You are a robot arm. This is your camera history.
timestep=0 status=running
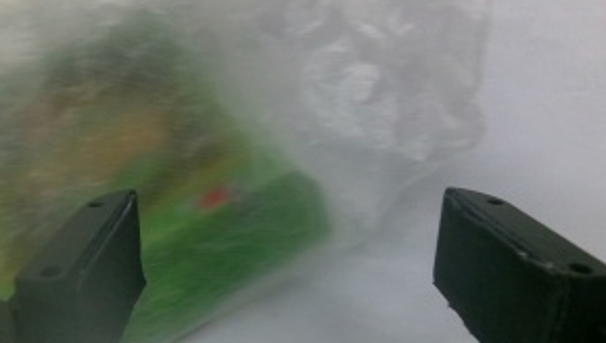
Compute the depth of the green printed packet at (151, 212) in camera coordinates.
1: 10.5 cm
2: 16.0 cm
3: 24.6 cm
2
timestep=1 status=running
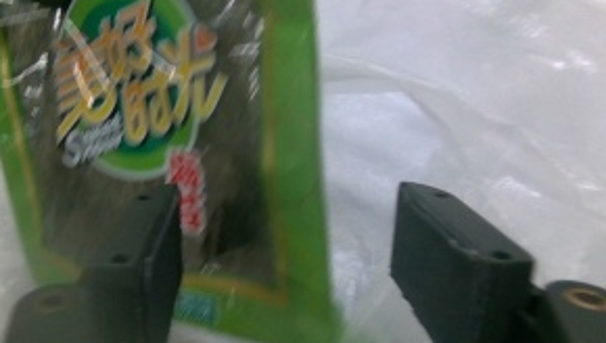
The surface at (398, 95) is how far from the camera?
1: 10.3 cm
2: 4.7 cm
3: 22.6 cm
3
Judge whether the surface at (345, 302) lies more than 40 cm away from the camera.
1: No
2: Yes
1
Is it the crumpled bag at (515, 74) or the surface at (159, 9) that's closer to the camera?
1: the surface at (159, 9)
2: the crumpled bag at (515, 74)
1
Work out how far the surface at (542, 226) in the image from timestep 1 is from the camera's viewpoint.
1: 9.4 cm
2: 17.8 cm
2
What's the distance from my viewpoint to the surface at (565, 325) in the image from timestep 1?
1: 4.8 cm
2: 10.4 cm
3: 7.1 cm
3
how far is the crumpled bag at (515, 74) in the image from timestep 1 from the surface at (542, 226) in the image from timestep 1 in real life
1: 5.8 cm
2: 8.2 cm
2
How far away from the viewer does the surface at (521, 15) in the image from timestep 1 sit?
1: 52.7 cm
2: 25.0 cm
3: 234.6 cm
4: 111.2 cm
2
